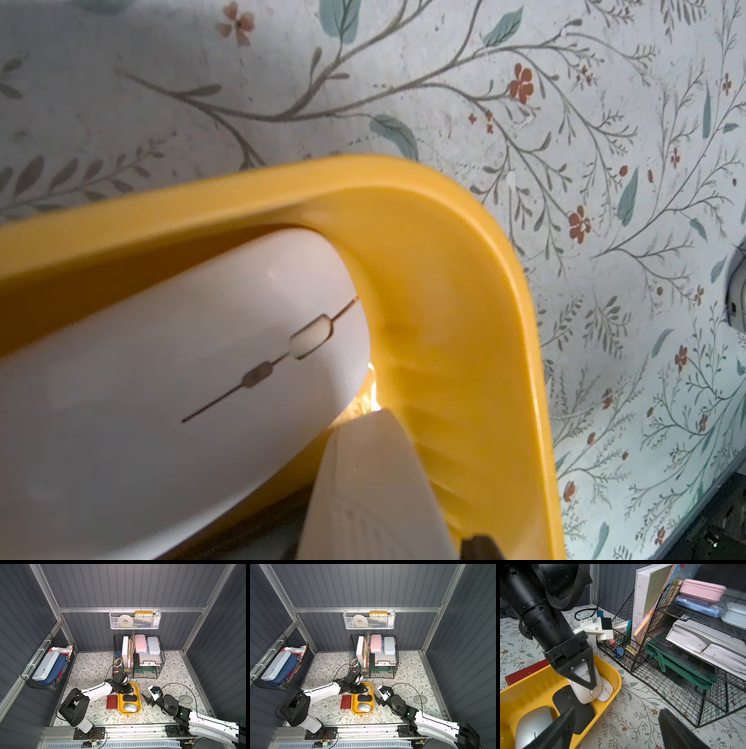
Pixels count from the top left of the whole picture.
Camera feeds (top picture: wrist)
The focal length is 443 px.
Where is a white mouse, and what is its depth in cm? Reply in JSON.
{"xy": [109, 434], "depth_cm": 9.5}
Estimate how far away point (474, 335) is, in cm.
12.4
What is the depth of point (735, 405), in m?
0.391
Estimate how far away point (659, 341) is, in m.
0.294
